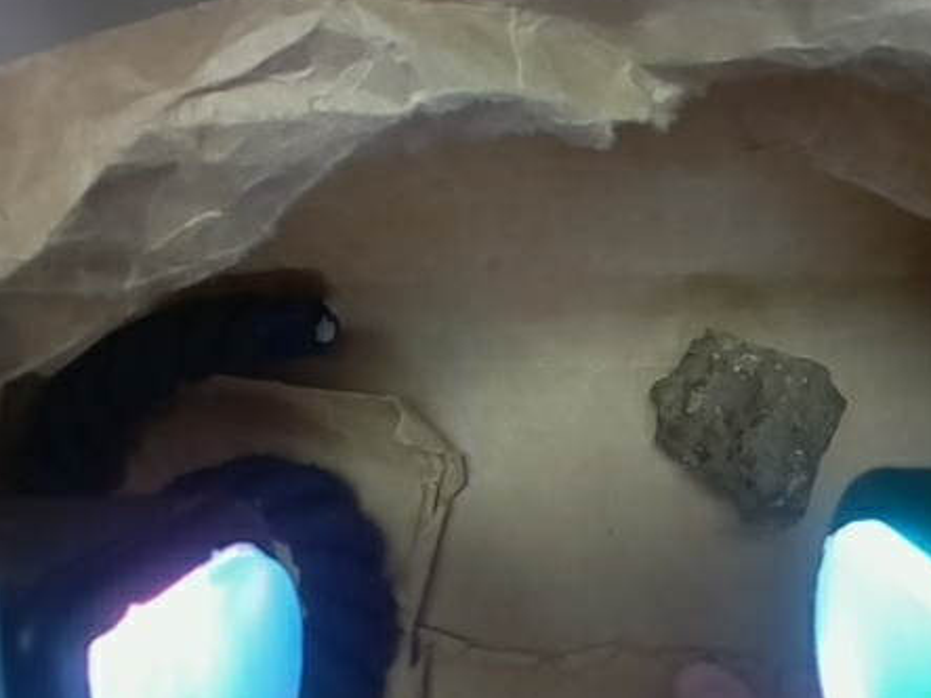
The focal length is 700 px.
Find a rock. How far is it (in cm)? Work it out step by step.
Location: (749, 413)
Edges: (650, 392), (821, 457)
Size in the image = √((821 − 650)² + (457 − 392)²) = 183 px
True size ≈ 3.4 cm
Depth = focal length × true size / size in the image = 700 × 3.4 / 183 = 13.0 cm
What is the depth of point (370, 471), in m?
0.150
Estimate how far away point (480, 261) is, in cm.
14.7
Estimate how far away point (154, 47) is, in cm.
6.3
